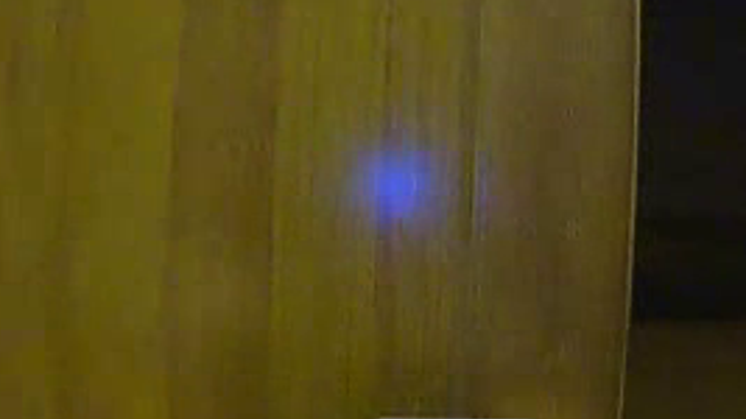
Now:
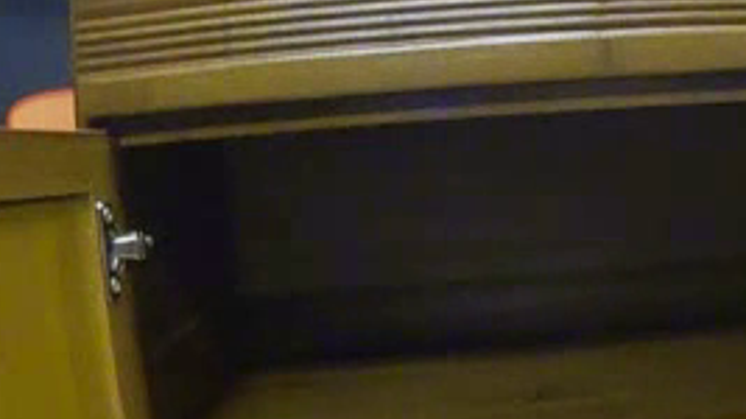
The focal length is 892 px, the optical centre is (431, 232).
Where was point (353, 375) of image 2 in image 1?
hidden
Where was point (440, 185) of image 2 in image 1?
hidden
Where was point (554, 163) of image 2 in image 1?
hidden
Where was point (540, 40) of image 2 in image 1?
out of view
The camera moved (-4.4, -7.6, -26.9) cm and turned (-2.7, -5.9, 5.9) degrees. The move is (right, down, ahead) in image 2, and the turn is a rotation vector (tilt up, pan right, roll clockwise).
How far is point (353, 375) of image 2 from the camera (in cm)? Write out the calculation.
Match in image 1: hidden, so can't triangulate
Depth: about 67.3 cm
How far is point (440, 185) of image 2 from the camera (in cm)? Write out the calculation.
Match in image 1: hidden, so can't triangulate
Depth: about 76.2 cm
